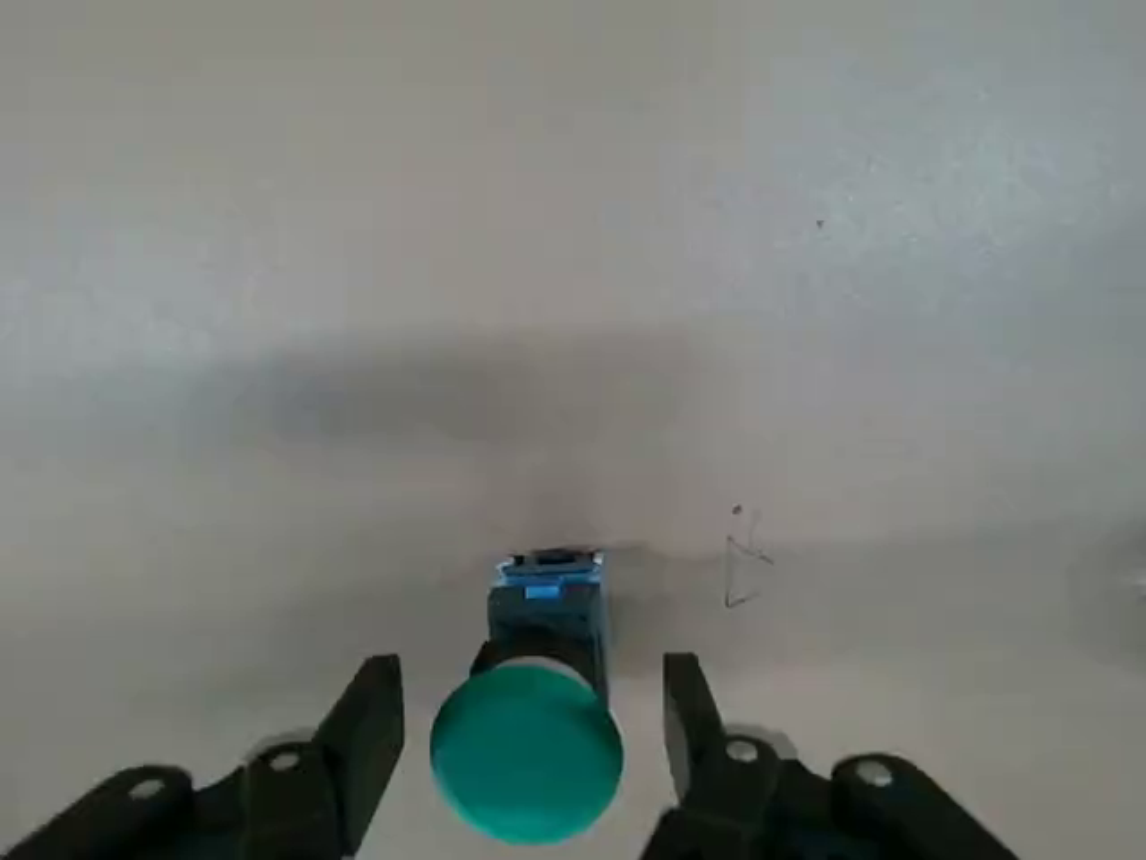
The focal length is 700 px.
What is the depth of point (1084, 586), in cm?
19.7
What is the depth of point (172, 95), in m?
0.192
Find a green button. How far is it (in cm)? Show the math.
Position in the image: (527, 753)
Endpoints: (432, 755), (622, 755)
Span in the image = 622 − 432 = 190 px
True span ≈ 3.7 cm
Depth = focal length × true span ÷ span in the image = 700 × 3.7 ÷ 190 = 13.6 cm
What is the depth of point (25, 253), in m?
0.203
